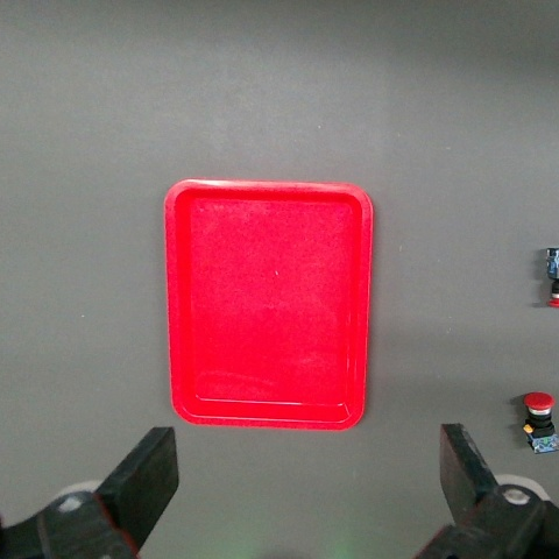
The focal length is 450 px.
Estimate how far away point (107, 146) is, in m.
0.588
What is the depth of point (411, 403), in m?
0.644
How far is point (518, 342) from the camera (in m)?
0.625
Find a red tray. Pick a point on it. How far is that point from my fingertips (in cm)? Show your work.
Where the fingertips would meet: at (310, 455), depth ≈ 16.4 cm
Red tray: at (267, 302), depth ≈ 62.0 cm
Forward = object depth - fingertip depth = 62.0 - 16.4 = 45.6 cm
Right of the fingertips ≈ -8.8 cm
Down from the fingertips ≈ -3.8 cm
Total distance = sqrt(forward^2 + right^2 + down^2) = sqrt(45.6^2 + (-8.8)^2 + (-3.8)^2) = 46.6 cm
